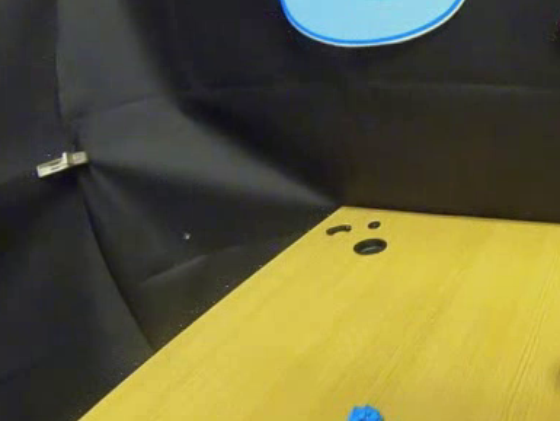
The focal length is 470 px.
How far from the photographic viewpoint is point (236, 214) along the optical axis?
940 millimetres

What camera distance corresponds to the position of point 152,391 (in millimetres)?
524

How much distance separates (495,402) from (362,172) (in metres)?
0.499

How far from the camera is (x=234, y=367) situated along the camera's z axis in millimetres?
530

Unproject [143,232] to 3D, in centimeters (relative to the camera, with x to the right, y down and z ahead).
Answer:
(-28.8, 4.4, 93.6)

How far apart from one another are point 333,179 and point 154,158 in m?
0.369

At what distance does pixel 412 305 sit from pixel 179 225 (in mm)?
567

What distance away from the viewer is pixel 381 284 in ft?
2.022

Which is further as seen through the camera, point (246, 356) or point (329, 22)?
point (329, 22)

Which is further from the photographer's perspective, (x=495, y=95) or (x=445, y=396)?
(x=495, y=95)

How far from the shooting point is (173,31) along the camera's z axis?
0.829 meters

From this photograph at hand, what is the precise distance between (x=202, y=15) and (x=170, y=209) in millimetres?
418

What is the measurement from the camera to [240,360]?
541mm

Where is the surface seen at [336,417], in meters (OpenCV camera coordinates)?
(0.039, 0.224, 0.414)

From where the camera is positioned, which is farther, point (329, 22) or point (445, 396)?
point (329, 22)

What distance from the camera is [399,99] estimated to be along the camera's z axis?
647 millimetres

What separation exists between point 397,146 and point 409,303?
0.285 metres

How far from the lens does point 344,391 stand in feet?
1.461

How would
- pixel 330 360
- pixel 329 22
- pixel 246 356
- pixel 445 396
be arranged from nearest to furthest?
pixel 445 396, pixel 330 360, pixel 246 356, pixel 329 22

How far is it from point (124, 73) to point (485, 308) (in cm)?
81.2

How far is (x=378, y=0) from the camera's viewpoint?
57.4 centimetres

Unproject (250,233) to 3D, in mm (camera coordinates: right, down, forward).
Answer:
(-61, 51, 955)

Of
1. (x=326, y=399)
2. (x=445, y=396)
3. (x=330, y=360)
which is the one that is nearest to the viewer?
(x=445, y=396)
